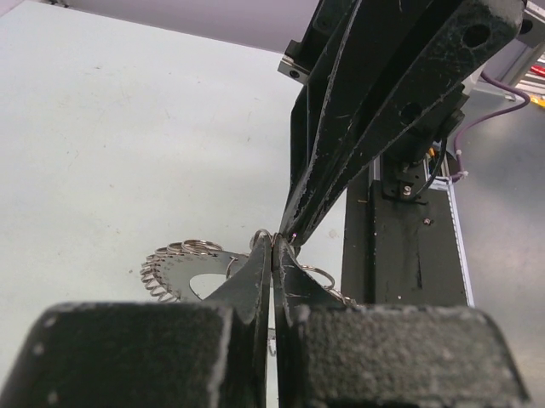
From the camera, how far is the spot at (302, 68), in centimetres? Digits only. 17.6
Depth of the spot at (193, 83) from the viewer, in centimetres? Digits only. 59.6
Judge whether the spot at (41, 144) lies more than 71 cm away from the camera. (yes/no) no
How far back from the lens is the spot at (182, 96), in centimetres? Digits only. 57.3
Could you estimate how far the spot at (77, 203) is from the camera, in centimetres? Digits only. 42.8
